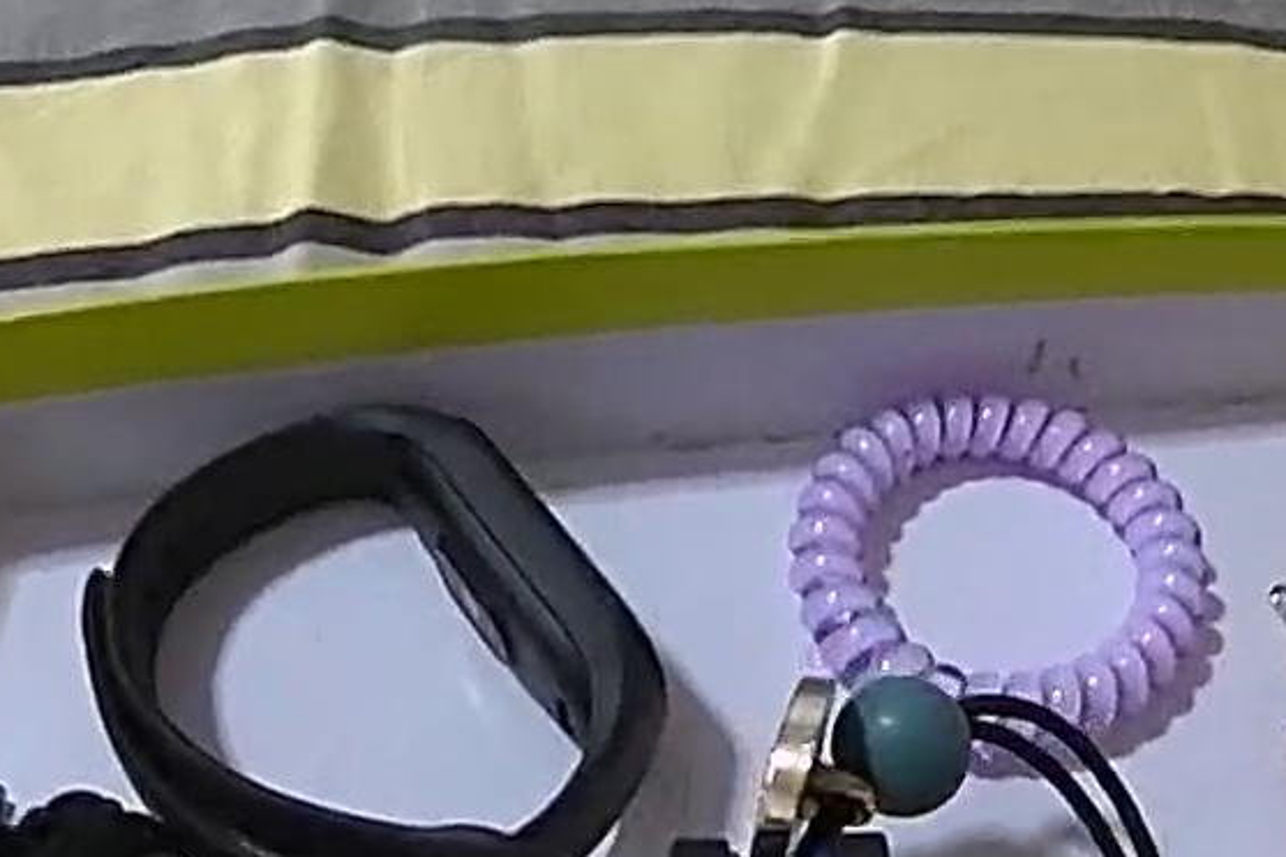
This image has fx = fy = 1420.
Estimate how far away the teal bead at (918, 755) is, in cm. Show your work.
Actual size ≈ 1.4 cm
Edges: (856, 690), (955, 794)
Size in the image = sqrt((955 - 856)^2 + (794 - 690)^2) = 144 px
Depth = focal length * actual size / size in the image = 1420 * 1.4 / 144 = 13.8 cm
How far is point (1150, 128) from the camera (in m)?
0.245
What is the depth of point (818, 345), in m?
0.175
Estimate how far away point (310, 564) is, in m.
0.164
